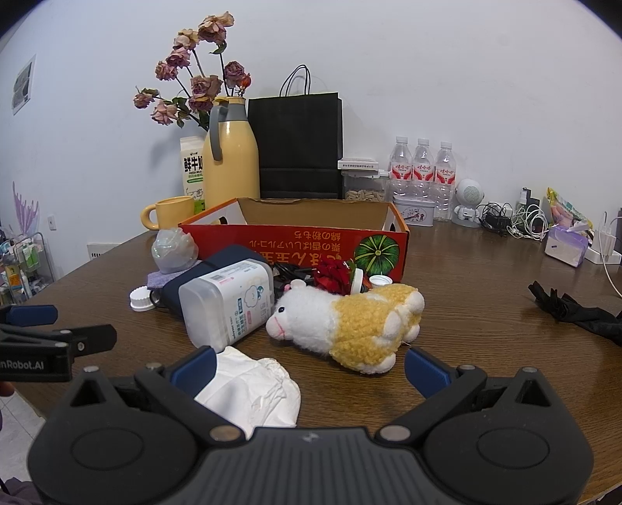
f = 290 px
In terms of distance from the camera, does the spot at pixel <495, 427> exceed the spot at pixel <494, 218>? no
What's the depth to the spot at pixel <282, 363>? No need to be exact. Around 24 centimetres.
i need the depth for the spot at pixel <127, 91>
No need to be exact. Estimated at 78 centimetres.
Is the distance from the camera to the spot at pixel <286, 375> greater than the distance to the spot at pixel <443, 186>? no
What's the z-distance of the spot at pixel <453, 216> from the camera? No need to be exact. The depth is 74 centimetres.
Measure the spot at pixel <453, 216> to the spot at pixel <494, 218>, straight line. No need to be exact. Straight line: 12 centimetres.
